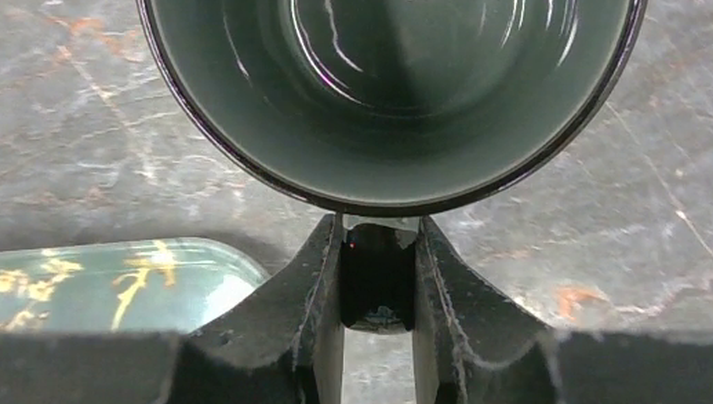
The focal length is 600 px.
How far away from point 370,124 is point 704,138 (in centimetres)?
16.5

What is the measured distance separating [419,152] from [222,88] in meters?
0.042

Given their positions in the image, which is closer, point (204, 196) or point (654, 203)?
point (654, 203)

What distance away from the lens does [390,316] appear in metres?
0.131

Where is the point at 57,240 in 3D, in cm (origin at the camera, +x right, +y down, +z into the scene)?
(-13.8, 1.7, 28.3)

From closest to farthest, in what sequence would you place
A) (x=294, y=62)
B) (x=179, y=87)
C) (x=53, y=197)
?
(x=179, y=87), (x=294, y=62), (x=53, y=197)

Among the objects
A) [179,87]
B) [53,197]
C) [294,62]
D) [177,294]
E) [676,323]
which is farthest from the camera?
[53,197]

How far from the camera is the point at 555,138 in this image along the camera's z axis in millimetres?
105

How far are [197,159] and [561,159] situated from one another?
159mm

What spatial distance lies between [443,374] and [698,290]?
0.202m

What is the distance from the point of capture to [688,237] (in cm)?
23.0

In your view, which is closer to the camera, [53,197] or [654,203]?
[654,203]

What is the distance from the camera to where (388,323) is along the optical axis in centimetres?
13.1

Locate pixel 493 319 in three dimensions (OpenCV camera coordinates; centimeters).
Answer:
(1.9, 1.6, 8.3)

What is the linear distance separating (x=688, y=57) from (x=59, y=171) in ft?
0.931

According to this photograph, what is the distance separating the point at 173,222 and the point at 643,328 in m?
0.203

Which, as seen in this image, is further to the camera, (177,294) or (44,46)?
(44,46)

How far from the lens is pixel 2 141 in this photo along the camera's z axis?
292 mm

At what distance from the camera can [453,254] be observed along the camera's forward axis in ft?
0.364

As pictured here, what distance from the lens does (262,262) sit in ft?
0.864

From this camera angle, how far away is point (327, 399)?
0.092m

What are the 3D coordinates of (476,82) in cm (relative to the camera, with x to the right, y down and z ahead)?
(2.8, -2.7, 13.3)

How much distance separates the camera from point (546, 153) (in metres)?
0.105
